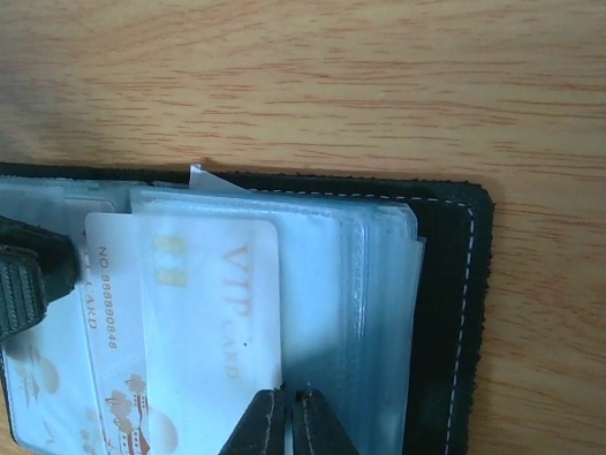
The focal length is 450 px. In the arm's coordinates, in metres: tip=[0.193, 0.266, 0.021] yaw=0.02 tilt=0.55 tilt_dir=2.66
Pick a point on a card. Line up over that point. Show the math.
Card: pixel (113, 286)
Spot straight below the gripper: (288, 414)
Offset right in the picture ~ -0.052 m
Offset up in the picture ~ 0.021 m
Picture right, in the arm's axes = (cos(yaw), sin(yaw)) = (cos(0.02), sin(0.02)) = (1.000, 0.020)
Picture up, in the arm's axes = (-sin(yaw), cos(yaw)) = (-0.020, 1.000)
Move = offset right * picture right + offset up * picture up = -0.052 * (1.000, 0.020) + 0.021 * (-0.020, 1.000) = (-0.052, 0.020) m
New position = tip + move = (0.193, 0.266) + (-0.052, 0.020) = (0.141, 0.286) m
Distance to move = sqrt((-0.052)**2 + 0.020**2) = 0.056 m
Lined up before the move (within 0.02 m)? 0.056 >= 0.02, so no
